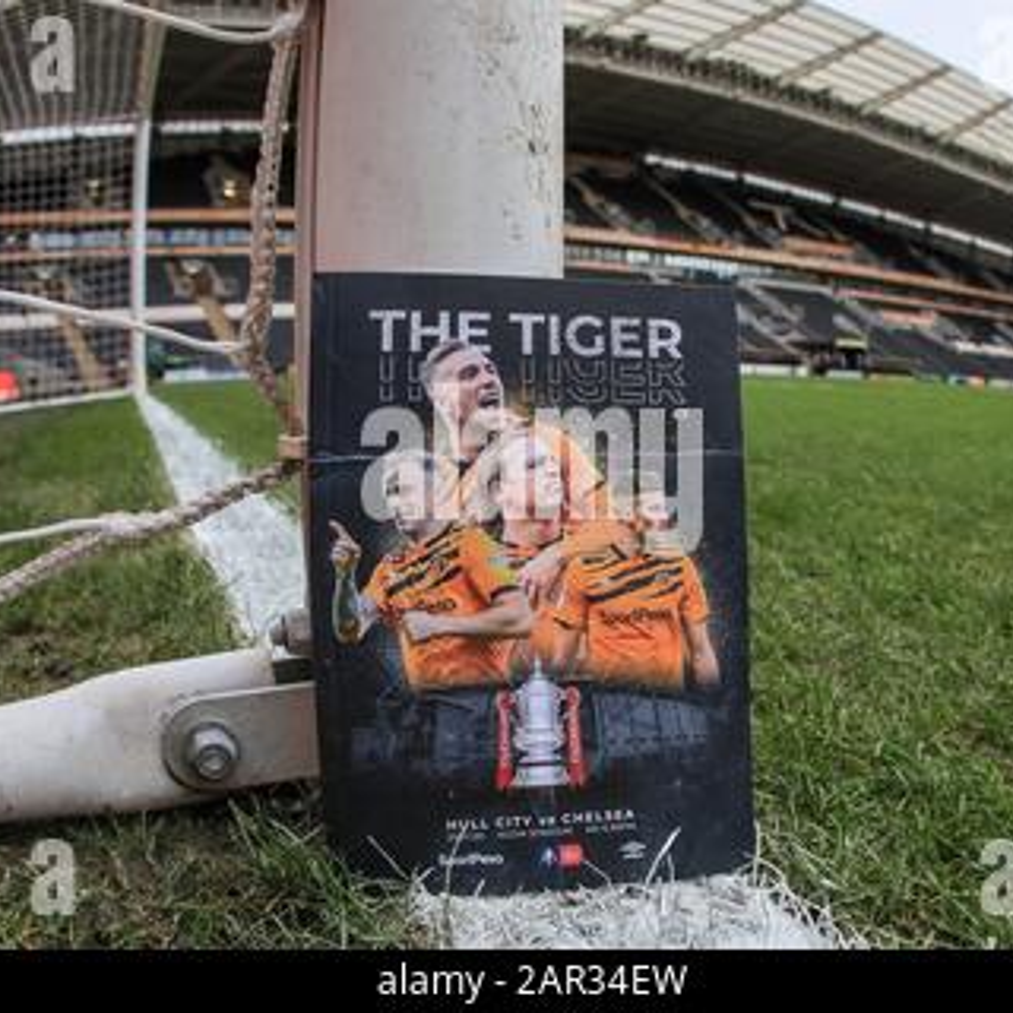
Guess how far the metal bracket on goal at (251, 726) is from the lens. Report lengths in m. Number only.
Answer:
0.650
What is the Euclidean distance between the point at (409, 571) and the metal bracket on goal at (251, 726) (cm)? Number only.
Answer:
10.3
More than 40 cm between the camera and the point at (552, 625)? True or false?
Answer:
True.
